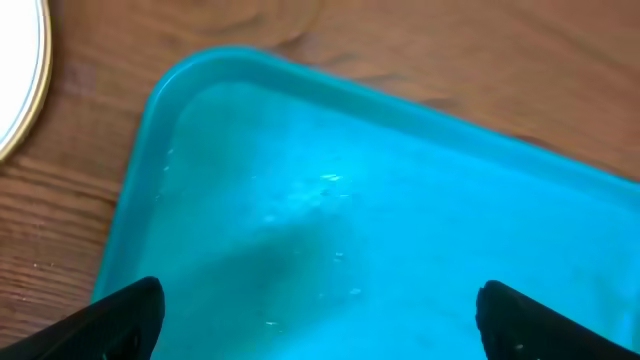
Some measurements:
How far does the TCP still need to travel forward to reach the level of the white plate near (x=25, y=26) (meters)? Answer in JSON.

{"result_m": 0.103}

up or down in the picture so the gripper points at the white plate near (x=25, y=26)
Answer in JSON.

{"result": "up"}

How far are you from the tray near (x=327, y=209)? Measure from the fingertips. Use meters. Answer in JSON.

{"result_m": 0.110}

Relative to the TCP, is the white plate near (x=25, y=26) off to the right? Answer in JSON.

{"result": false}

